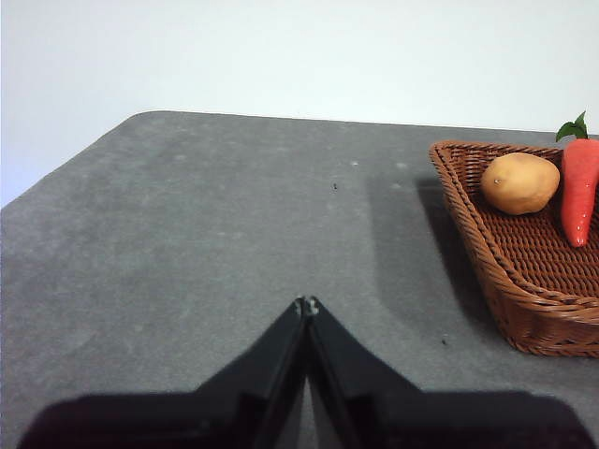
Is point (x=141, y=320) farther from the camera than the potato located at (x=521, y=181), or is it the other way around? The potato located at (x=521, y=181)
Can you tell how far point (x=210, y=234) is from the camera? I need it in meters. 0.405m
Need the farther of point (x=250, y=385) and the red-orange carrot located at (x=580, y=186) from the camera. The red-orange carrot located at (x=580, y=186)
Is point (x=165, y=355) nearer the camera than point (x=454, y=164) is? Yes
